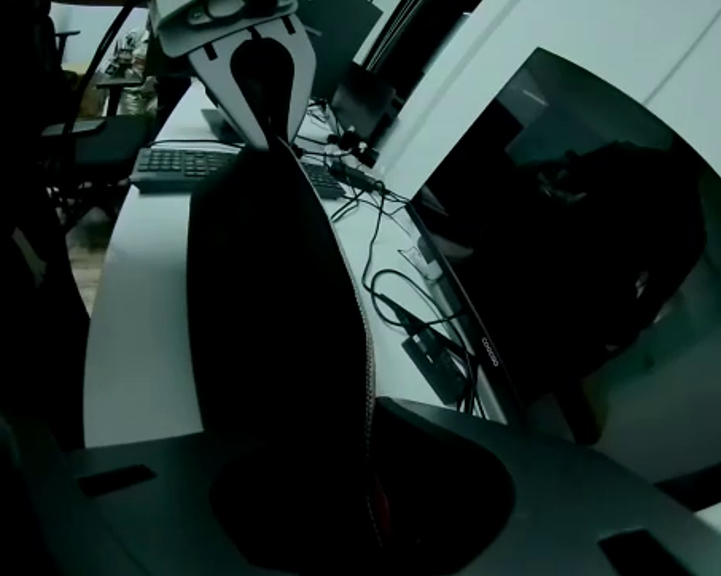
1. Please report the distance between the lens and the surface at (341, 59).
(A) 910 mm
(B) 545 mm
B
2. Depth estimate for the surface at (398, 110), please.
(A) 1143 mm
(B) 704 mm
B
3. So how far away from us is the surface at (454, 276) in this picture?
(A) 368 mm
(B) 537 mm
A
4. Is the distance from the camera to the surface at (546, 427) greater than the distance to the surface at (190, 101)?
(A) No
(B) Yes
A
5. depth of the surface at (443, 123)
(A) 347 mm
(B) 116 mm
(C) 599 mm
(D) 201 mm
C
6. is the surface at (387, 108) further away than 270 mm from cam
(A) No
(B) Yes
B
